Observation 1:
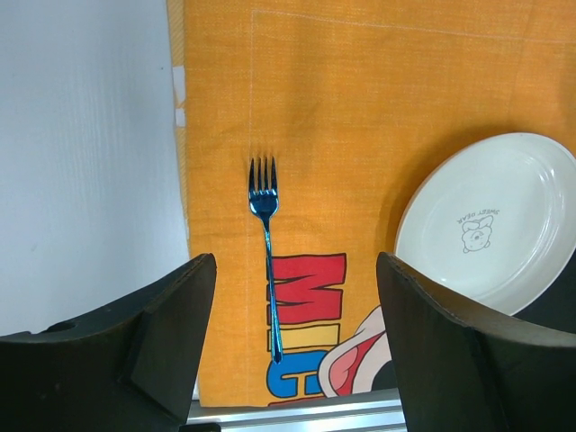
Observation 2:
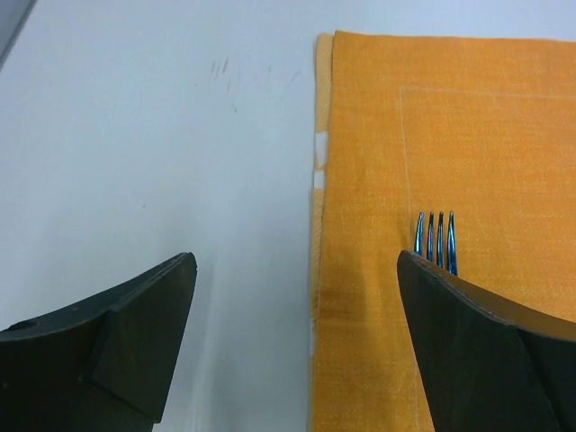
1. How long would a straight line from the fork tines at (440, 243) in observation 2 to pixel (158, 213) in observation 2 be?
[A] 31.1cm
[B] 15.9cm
B
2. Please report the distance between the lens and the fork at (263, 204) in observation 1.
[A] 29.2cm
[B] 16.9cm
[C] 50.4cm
A
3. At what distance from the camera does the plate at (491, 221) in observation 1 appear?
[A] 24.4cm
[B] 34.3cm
B
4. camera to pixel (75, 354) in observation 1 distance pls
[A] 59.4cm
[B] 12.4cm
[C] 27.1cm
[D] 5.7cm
D
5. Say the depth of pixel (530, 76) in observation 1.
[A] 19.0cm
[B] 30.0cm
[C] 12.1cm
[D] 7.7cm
B
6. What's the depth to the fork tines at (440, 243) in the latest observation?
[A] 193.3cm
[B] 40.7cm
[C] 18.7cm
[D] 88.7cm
C
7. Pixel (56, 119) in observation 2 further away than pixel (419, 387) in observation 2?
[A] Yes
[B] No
A
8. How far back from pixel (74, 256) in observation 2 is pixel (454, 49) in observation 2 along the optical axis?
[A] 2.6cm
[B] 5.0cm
B
